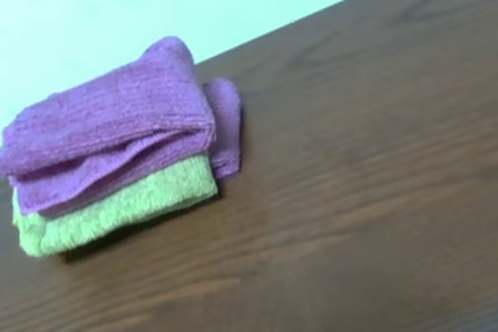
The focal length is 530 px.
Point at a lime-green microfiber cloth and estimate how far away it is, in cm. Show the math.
Position in the image: (181, 186)
Edge pixels: (17, 226), (215, 186)
Size in pixels = sqrt((215 - 17)^2 + (226 - 186)^2) = 202 px
True size ≈ 14.1 cm
Distance from the camera = focal length * true size / size in pixels = 530 * 14.1 / 202 = 37.0 cm
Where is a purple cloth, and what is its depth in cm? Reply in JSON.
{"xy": [108, 131], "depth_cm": 35.5}
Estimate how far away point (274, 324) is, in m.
0.297
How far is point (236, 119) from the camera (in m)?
0.439
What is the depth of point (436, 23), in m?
0.480
